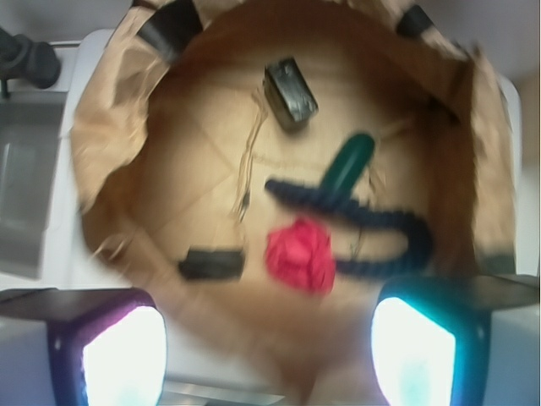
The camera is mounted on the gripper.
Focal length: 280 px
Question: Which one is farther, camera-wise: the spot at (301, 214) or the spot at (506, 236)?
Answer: The spot at (301, 214).

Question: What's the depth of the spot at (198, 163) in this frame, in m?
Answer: 0.243 meters.

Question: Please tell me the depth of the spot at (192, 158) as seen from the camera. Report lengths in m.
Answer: 0.243 meters.

